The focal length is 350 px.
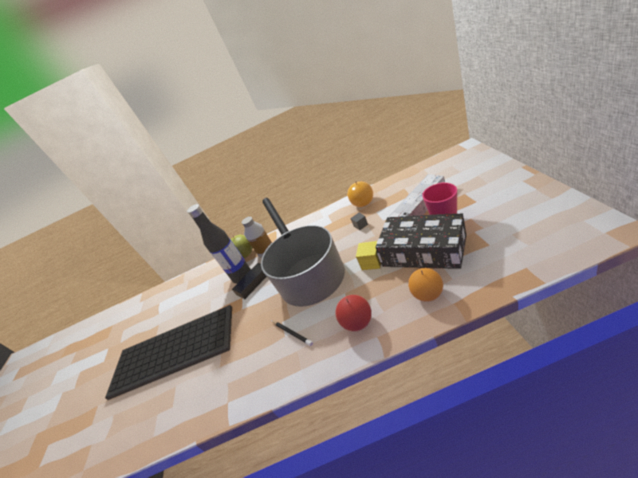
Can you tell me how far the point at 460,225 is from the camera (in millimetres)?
682

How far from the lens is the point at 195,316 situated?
0.876m

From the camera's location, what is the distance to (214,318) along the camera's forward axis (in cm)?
81.8

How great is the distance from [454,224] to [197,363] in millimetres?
614

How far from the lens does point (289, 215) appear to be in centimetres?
269.2

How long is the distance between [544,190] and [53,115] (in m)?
2.215

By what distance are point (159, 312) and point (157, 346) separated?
0.150m

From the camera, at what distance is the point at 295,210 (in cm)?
271.5

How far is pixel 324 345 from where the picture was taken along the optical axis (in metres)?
0.663

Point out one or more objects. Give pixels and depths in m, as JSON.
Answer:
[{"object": "block", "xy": [368, 256], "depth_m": 0.744}, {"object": "keyboard", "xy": [172, 351], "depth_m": 0.784}, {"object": "box", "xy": [423, 241], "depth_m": 0.686}, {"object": "cup", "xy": [441, 194], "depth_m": 0.778}]

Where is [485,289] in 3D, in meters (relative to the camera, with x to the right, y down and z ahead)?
(0.299, 0.091, 0.623)

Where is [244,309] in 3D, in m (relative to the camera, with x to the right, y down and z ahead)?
(-0.178, 0.169, 0.828)

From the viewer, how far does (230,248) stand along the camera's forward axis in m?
0.865

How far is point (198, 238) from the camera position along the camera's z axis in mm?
2364

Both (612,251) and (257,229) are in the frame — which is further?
(257,229)

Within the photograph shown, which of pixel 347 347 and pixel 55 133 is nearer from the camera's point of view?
pixel 347 347

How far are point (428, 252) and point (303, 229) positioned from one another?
0.299m

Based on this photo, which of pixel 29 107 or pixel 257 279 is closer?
pixel 257 279
